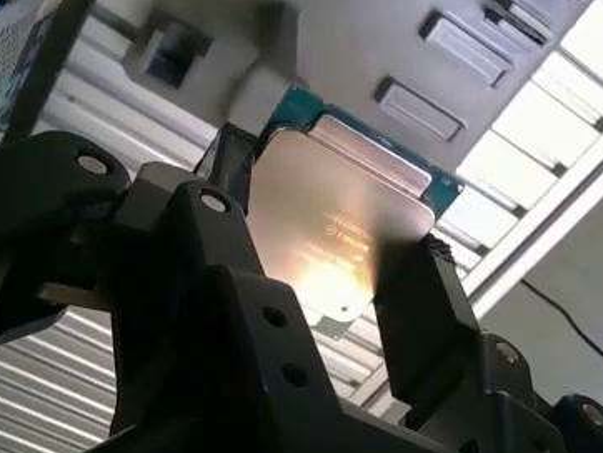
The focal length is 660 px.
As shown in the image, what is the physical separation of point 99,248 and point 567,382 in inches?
71.29

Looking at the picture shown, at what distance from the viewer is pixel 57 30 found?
383mm

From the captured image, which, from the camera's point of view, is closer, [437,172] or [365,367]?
[437,172]

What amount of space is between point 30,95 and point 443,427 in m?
0.37

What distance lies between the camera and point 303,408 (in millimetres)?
73

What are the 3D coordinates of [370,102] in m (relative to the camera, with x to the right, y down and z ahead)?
(0.044, -0.078, 0.418)

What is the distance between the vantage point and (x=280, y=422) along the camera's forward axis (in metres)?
0.07

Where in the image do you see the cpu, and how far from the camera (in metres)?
[335,228], 0.145 metres

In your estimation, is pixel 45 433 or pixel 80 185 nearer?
pixel 80 185

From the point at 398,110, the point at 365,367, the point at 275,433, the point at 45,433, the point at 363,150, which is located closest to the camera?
the point at 275,433

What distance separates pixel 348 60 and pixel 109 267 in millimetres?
325

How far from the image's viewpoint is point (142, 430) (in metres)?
0.07

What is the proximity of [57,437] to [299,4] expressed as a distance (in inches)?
17.01

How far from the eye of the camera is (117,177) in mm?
106

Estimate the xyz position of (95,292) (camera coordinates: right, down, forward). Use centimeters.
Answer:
(-3.2, 1.0, 10.3)

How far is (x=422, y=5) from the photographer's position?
0.39m

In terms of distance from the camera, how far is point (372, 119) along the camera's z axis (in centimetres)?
42.3

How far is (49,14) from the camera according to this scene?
0.36 metres
